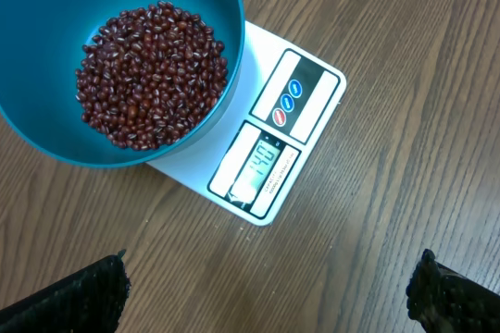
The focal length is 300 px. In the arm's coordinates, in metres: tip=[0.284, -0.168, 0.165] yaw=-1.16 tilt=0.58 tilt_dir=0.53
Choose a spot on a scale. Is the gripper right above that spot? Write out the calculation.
Scale: pixel (293, 103)
Going straight down, the gripper lands at: (288, 229)
Gap right in the image ≈ 0.004 m
Gap up in the image ≈ 0.107 m
Image right, in the arm's axes = (cos(yaw), sin(yaw)) = (cos(-1.16), sin(-1.16)) = (0.399, -0.917)
Image up, in the arm's axes = (-sin(yaw), cos(yaw)) = (0.917, 0.399)
Move = gap right * image right + gap up * image up = 0.004 * (0.399, -0.917) + 0.107 * (0.917, 0.399) = (0.100, 0.039) m
Goal = tip + move = (0.284, -0.168) + (0.100, 0.039) = (0.384, -0.129) m
Distance to move = sqrt(0.100^2 + 0.039^2) = 0.107 m
Lined up (within 0.02 m)? 0.107 >= 0.02, so no
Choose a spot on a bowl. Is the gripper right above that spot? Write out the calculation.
Bowl: pixel (14, 82)
Going straight down, the gripper lands at: (288, 229)
Gap right in the image ≈ -0.177 m
Gap up in the image ≈ 0.099 m
Image right, in the arm's axes = (cos(yaw), sin(yaw)) = (cos(-1.16), sin(-1.16)) = (0.399, -0.917)
Image up, in the arm's axes = (-sin(yaw), cos(yaw)) = (0.917, 0.399)
Move = gap right * image right + gap up * image up = -0.177 * (0.399, -0.917) + 0.099 * (0.917, 0.399) = (0.020, 0.202) m
Goal = tip + move = (0.284, -0.168) + (0.020, 0.202) = (0.304, 0.034) m
Distance to move = sqrt(0.020^2 + 0.202^2) = 0.203 m
Lined up (within 0.02 m)? 0.203 >= 0.02, so no
